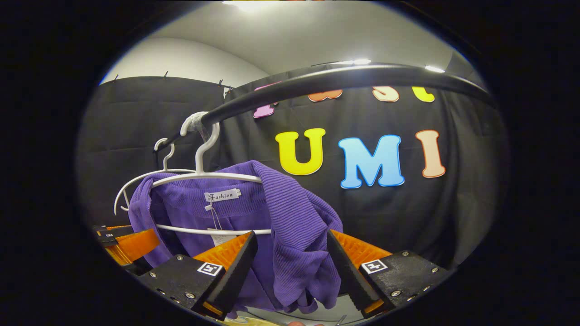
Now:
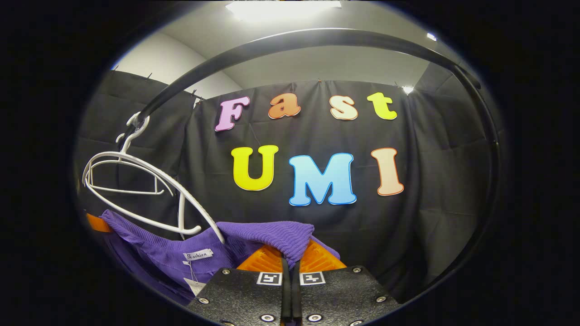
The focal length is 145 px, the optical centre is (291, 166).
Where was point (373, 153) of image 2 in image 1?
[418, 135]
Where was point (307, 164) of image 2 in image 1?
[357, 146]
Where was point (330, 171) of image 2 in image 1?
[379, 153]
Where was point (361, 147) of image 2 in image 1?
[406, 129]
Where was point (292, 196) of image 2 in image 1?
[343, 178]
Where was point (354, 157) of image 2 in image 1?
[401, 139]
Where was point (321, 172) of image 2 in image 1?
[371, 154]
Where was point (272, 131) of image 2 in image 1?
[316, 114]
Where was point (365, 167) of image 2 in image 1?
[412, 149]
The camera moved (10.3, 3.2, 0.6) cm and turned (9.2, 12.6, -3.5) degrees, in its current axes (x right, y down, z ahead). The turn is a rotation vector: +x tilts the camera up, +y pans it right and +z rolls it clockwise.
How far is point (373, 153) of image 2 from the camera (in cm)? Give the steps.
In image 1: (418, 135)
Lens distortion: too large to triangulate
Depth by eye ≈ 68.5 cm
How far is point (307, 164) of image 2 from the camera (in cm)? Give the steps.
In image 1: (357, 146)
Lens distortion: too large to triangulate
Depth by eye ≈ 75.4 cm
